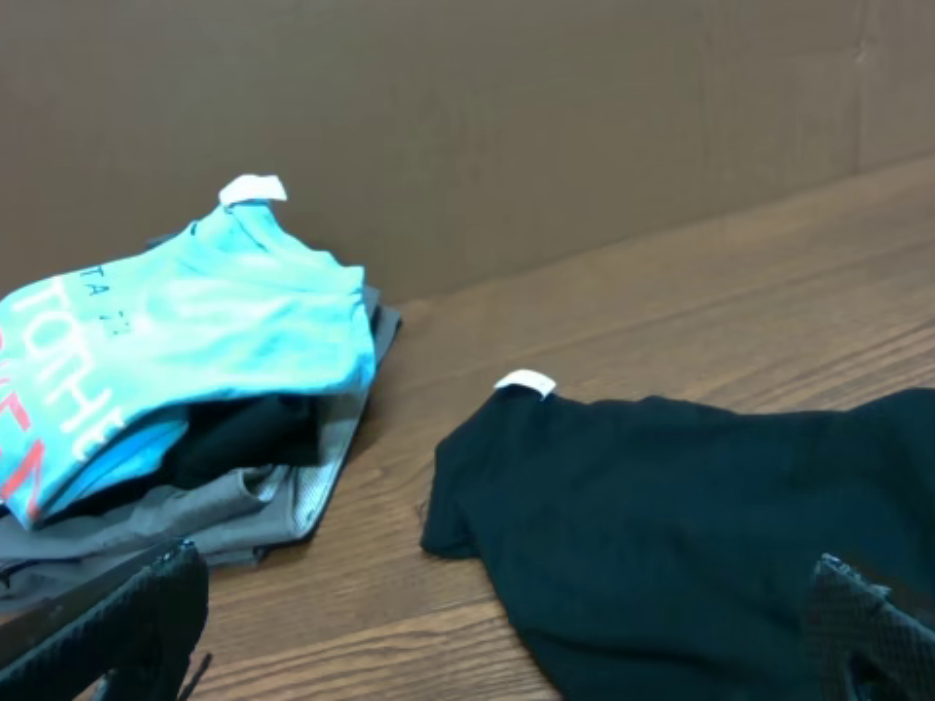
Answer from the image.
1. To move the small white tag located at column 246, row 187 off the picture by the shortest route, should it be slid left or right?
left
2. Which way, left or right, should a helper shove the small white tag located at column 246, row 187, as seen by the camera, so the gap between it and the gripper grows?
left
3. In normalised coordinates running from -1 at the left edge to +1 at the right edge, is the fabric located at column 4, row 567's horizontal coordinate positive or negative?
negative
